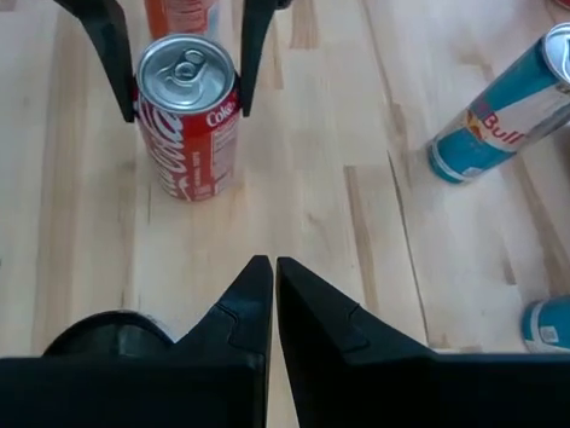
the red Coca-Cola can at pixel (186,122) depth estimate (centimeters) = 20.6
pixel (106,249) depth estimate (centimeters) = 28.7
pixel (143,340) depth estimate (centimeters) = 14.3
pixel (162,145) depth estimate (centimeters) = 22.5
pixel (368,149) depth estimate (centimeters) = 36.0
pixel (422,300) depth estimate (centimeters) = 32.3
